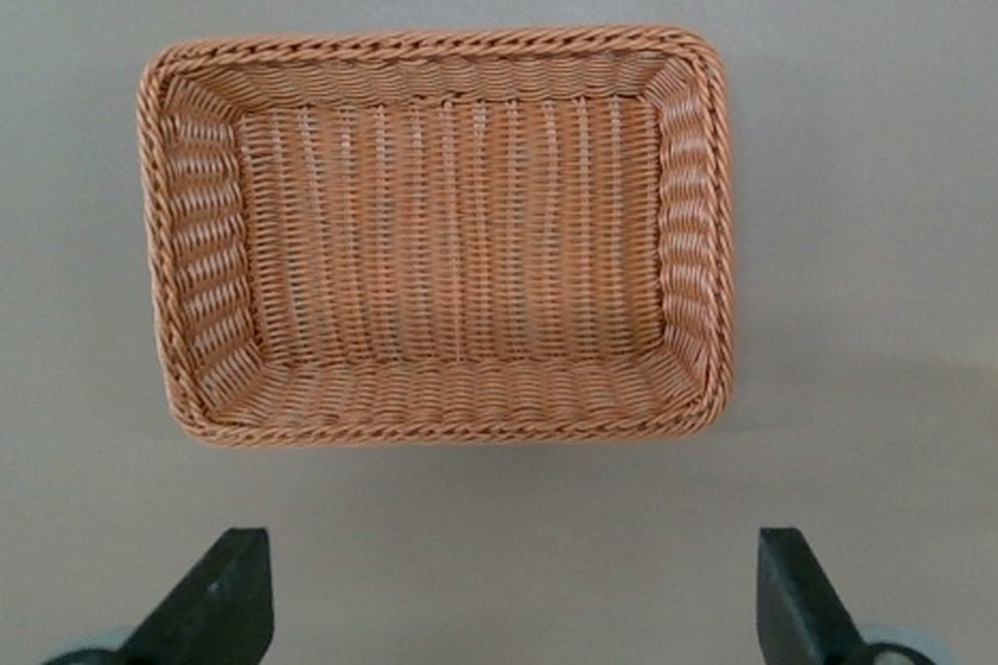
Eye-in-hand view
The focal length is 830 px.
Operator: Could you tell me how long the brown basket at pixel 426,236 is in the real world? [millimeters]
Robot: 341 millimeters
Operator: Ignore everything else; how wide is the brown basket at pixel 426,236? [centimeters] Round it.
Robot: 24 centimeters
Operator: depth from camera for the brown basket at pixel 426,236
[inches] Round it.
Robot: 22 inches
